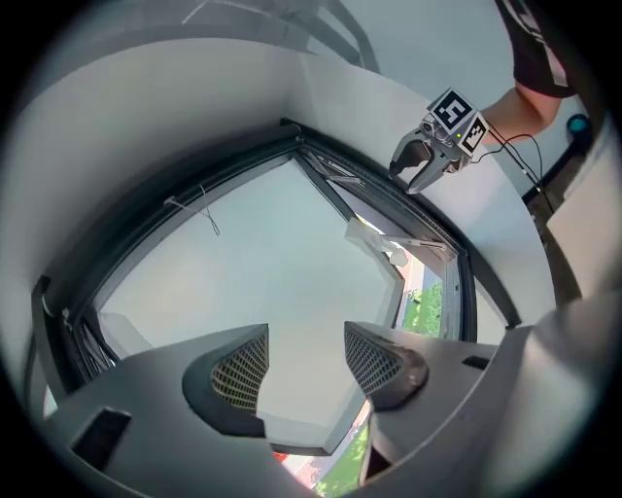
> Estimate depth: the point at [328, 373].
~364 millimetres.
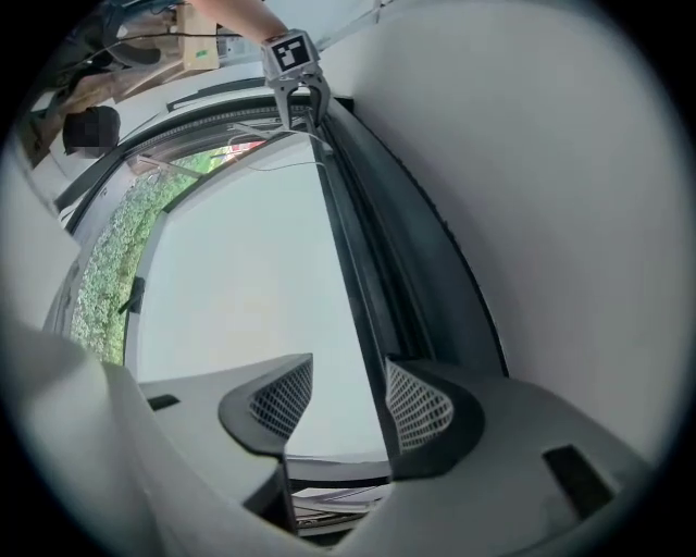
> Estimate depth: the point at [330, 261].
~282 millimetres.
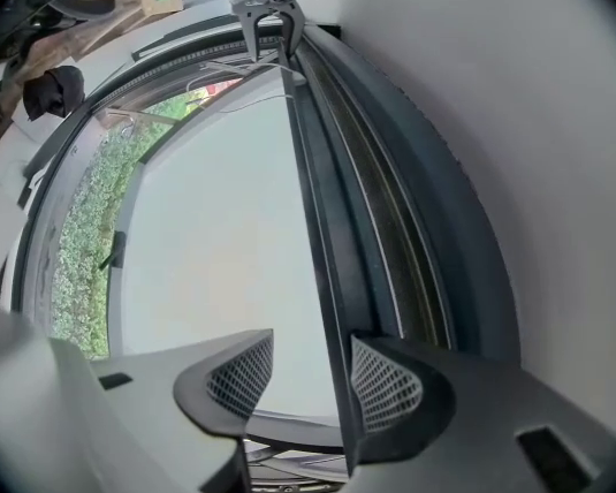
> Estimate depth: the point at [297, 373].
~207 millimetres.
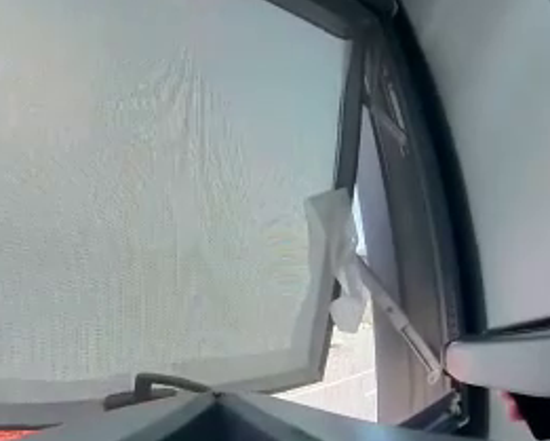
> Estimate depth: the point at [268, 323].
~606 millimetres.
